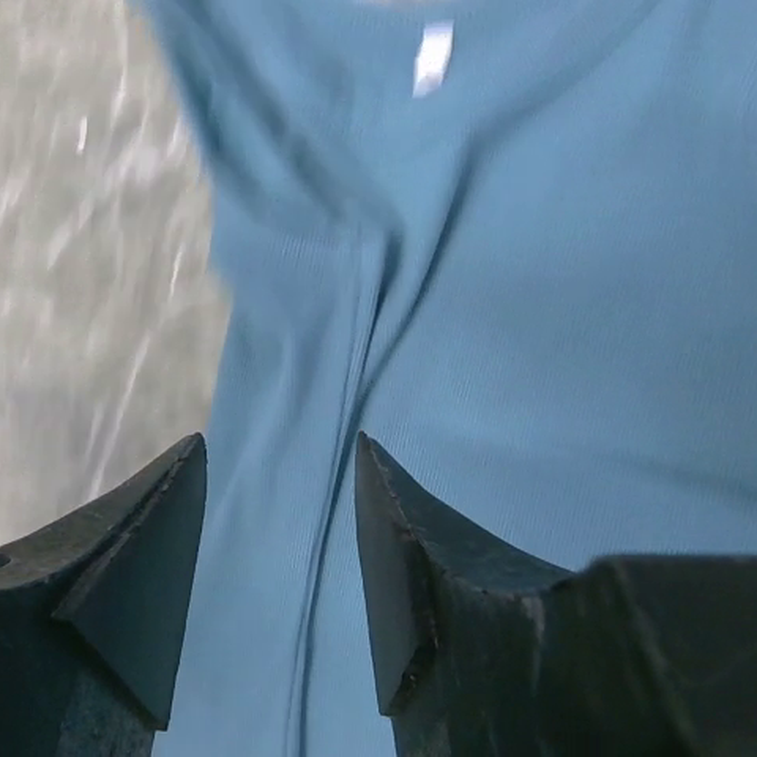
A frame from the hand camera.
To put the cloth at (516, 272) at the white label at (436, 46), which way in the frame must it move? Answer with up or down. -> Up
Which way does the cloth at (516, 272) need to move, left or right, to be horizontally centred in the photo? -> Left
As seen in the frame, on which horizontal side of the white label at (436, 46) are the fingertips? -> Left
